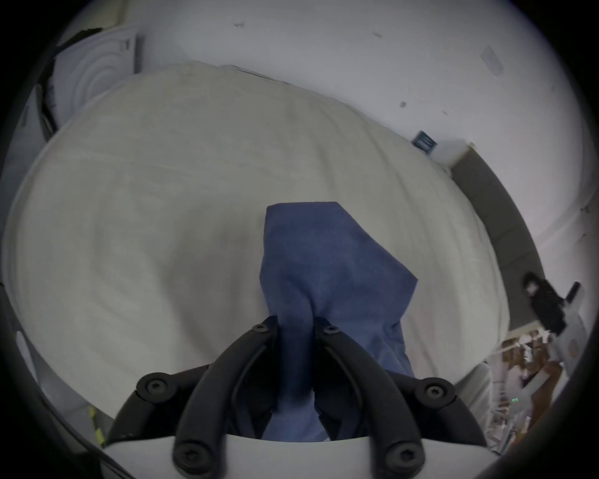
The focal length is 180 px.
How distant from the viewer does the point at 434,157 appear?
3.177 ft

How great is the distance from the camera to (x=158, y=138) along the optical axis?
21.1cm

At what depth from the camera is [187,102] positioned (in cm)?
28.3

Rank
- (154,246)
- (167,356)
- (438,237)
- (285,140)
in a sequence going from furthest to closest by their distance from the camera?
1. (438,237)
2. (285,140)
3. (154,246)
4. (167,356)

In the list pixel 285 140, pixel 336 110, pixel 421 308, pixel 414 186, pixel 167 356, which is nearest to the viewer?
pixel 167 356

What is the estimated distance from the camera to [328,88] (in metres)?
0.715

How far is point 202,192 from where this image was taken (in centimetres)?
20.3

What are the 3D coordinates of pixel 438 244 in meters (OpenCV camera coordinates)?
(0.356, 0.010, 0.369)

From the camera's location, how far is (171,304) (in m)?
0.137

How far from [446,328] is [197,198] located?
50.0 cm

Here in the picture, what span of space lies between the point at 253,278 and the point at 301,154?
24.3cm

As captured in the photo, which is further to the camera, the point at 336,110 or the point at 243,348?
the point at 336,110

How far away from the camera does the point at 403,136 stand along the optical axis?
903 mm

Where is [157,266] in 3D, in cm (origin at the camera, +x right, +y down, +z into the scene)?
(-14.9, 2.7, 14.6)

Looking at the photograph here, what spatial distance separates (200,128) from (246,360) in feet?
1.187

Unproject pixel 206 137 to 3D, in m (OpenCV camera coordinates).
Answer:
(-0.162, -0.179, 0.248)

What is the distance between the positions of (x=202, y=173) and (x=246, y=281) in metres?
0.164

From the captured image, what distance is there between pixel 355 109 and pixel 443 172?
2.329 feet

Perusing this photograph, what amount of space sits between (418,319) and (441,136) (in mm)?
1284

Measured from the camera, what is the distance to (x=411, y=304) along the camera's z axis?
0.246 metres

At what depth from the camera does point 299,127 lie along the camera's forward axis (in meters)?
0.365

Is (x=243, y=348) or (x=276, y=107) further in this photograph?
(x=276, y=107)
